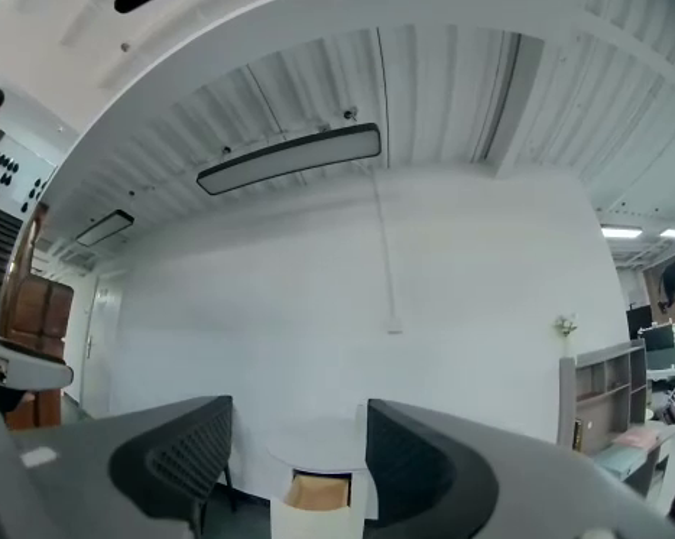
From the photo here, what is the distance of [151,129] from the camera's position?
107.5 centimetres

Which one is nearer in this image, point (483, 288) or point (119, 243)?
point (483, 288)

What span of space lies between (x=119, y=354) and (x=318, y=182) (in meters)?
2.820

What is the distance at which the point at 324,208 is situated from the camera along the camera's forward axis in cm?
173.9

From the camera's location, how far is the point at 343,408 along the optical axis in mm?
1173

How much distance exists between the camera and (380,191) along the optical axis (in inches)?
67.29

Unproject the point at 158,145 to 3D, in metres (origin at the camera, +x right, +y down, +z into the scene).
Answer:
(-1.296, -0.999, 1.208)

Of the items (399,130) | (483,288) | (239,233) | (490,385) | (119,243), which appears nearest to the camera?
(490,385)

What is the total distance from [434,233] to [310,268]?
35.77 inches

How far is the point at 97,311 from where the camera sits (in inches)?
74.59

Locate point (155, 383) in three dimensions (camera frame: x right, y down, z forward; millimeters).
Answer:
(-1636, 1032, 1386)

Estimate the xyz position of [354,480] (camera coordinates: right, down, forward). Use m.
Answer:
(0.109, 0.837, 0.654)

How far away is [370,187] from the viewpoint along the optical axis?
1.741 metres

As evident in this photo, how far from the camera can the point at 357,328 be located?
4.425 feet

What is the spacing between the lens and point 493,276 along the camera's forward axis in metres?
1.334

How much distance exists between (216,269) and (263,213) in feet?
2.161

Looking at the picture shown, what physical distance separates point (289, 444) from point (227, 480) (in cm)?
71.1

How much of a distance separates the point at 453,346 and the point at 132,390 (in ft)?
9.357

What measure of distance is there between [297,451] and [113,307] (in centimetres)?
291.2

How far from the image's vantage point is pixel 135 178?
1.403 metres

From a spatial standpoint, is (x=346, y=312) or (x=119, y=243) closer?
(x=346, y=312)

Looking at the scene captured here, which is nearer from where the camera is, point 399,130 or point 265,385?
point 265,385

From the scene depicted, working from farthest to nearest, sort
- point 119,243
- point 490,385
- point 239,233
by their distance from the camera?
1. point 119,243
2. point 239,233
3. point 490,385
